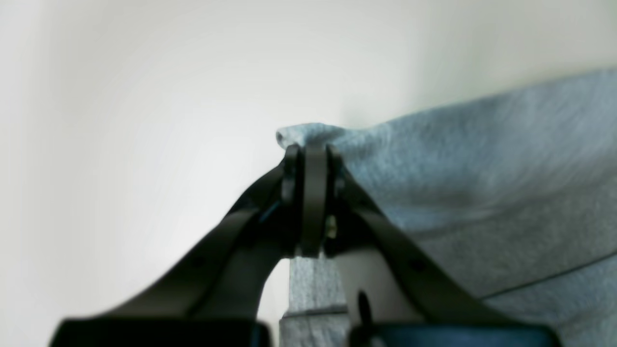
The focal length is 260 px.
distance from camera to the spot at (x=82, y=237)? Estimated at 18.6 cm.
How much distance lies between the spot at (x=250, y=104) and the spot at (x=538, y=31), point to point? Straight line: 25.7 cm.
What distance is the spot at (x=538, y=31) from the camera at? Somewhere near 22.5 cm.
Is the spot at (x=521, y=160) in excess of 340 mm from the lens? no
